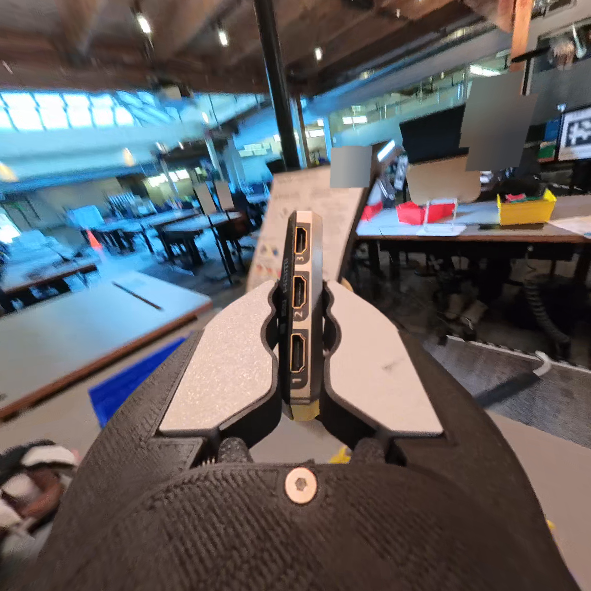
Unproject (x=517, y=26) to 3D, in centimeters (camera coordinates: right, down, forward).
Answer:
(345.2, -415.8, 412.5)

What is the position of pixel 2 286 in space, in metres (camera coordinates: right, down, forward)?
(-2.629, -0.067, 2.444)

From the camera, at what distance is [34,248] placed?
179.03 inches

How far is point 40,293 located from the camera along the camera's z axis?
115.03 inches

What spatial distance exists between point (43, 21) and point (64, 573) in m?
5.92

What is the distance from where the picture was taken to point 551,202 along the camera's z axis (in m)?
1.20

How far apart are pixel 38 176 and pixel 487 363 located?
720.7 cm

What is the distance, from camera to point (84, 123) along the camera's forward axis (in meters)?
5.09

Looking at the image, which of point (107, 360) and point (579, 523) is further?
point (107, 360)

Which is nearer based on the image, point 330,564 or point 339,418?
point 330,564

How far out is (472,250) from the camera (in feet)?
4.54

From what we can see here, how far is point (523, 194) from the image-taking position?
136.2 cm

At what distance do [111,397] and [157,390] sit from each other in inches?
30.33

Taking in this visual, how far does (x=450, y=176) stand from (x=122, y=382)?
1591 millimetres

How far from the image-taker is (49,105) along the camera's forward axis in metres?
4.58

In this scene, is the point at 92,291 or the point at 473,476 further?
the point at 92,291

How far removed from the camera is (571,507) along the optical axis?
345 mm

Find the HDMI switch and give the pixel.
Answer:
[301, 312]
